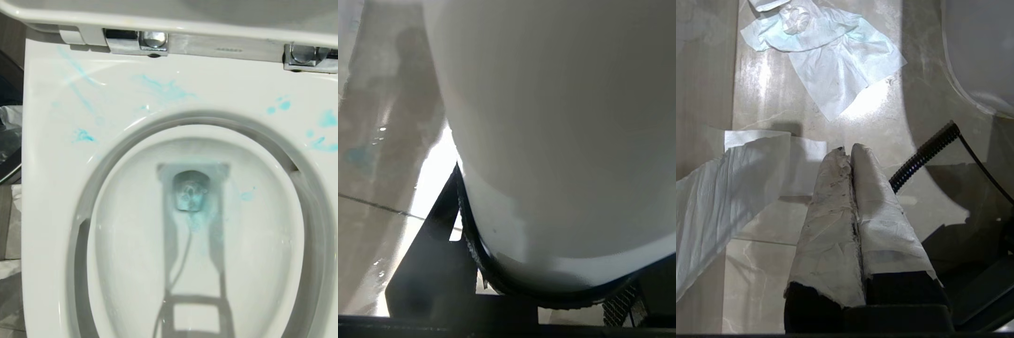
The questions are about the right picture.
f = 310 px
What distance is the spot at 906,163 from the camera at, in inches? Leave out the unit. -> 22.7
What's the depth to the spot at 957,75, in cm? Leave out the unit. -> 54.6
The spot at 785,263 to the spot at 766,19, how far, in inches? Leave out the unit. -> 17.7
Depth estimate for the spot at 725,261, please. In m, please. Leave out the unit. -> 0.603
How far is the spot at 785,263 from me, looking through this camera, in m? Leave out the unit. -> 0.607
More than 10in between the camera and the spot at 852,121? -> Yep
